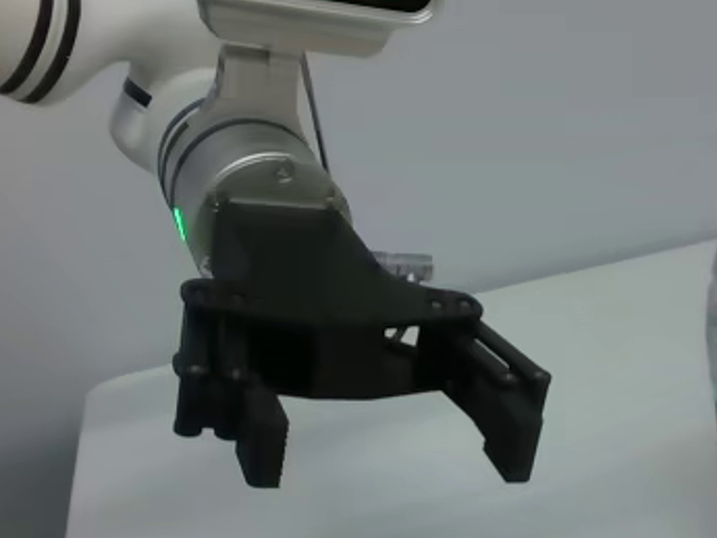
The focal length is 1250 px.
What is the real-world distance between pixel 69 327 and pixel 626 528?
18.71 inches

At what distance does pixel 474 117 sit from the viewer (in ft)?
2.945

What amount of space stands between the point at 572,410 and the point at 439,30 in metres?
0.328

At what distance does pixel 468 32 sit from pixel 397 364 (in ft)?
1.792

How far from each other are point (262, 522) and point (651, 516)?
0.612 ft

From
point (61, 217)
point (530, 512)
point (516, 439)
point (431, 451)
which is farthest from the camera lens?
point (61, 217)

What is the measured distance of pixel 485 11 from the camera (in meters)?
0.881

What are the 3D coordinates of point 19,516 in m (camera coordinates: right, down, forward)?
(-0.238, 0.175, 0.903)

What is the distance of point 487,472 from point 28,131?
0.406 m

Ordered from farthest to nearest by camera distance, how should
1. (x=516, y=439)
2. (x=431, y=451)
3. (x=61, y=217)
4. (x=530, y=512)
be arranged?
(x=61, y=217), (x=431, y=451), (x=530, y=512), (x=516, y=439)

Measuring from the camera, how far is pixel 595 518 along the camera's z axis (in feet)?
1.766

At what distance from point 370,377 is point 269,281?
41 millimetres

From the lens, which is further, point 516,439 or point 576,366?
point 576,366

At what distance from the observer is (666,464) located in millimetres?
578

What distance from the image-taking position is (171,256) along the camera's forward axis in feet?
2.883

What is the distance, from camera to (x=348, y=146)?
0.887 m

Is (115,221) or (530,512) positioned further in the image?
(115,221)

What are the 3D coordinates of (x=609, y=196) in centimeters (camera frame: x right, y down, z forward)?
(18.7, -5.4, 92.9)

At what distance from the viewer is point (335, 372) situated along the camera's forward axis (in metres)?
0.366

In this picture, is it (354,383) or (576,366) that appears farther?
(576,366)

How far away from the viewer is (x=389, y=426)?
69.3cm

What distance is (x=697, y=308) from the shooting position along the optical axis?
2.599 feet

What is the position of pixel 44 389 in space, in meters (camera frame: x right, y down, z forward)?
(-0.215, 0.084, 0.885)
